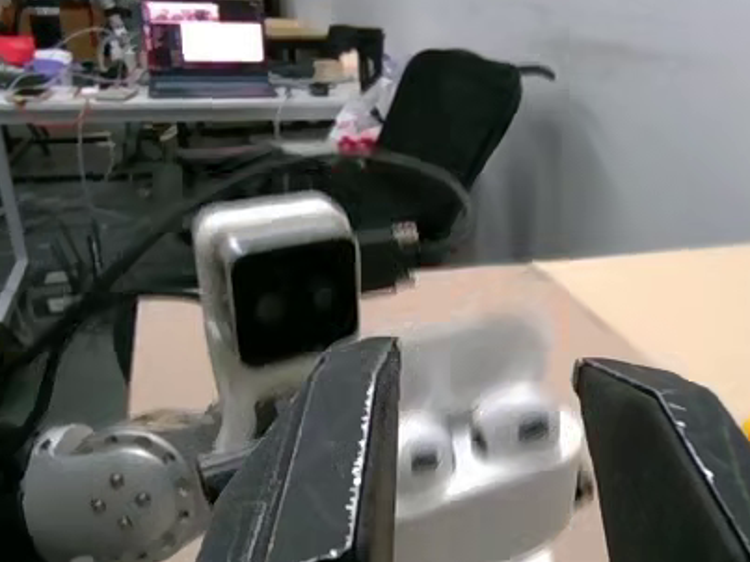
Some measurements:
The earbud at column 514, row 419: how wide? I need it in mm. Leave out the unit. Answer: 15
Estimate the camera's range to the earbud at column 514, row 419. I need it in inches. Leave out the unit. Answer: 6.1
